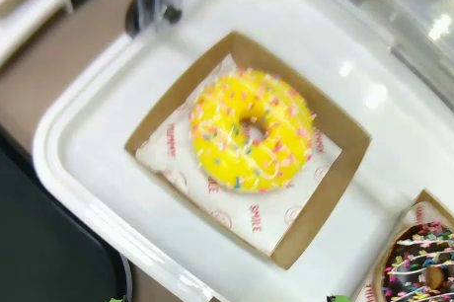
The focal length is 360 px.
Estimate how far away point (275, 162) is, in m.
0.249
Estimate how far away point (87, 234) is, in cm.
24.8
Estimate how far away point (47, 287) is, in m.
0.235
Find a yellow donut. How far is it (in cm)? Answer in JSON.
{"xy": [244, 165], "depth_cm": 24.3}
